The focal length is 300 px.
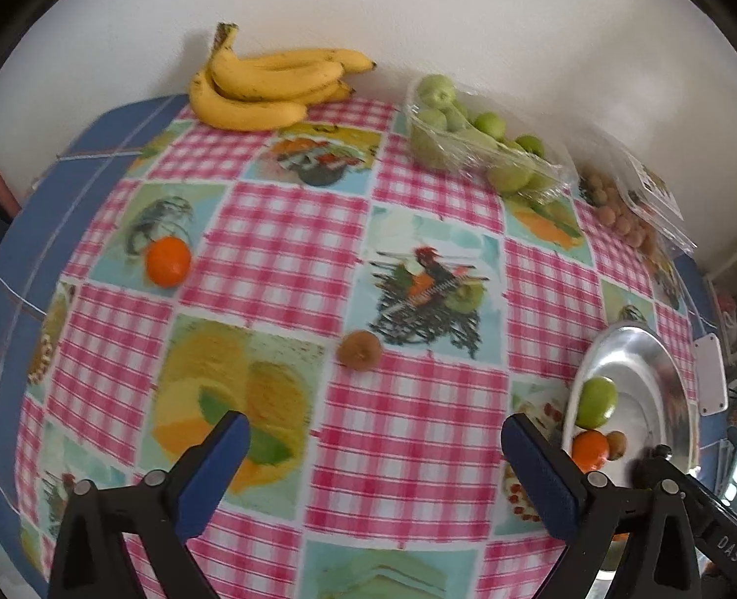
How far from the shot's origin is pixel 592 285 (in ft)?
0.835

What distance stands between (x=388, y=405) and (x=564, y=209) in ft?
1.030

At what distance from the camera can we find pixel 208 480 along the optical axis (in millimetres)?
67

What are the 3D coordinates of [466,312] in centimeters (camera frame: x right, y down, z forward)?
(7.4, 0.9, 22.1)

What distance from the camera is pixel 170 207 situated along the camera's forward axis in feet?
0.763

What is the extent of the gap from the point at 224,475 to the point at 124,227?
272 mm

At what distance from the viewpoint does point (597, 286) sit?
255 mm

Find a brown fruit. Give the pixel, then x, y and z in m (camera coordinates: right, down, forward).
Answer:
(358, 350), at (-0.006, 0.030, 0.176)

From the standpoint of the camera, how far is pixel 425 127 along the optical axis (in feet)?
0.764

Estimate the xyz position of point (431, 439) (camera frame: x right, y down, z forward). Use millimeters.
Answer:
(41, 90, 178)

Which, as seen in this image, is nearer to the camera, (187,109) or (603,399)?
(603,399)

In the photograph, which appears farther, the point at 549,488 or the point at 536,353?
the point at 536,353

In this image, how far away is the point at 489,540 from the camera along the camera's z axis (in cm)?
14.7

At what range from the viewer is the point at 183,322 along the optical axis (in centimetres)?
19.0

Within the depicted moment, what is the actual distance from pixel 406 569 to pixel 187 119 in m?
0.529

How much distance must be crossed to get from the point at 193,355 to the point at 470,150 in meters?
0.278

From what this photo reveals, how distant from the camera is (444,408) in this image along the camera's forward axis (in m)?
0.188
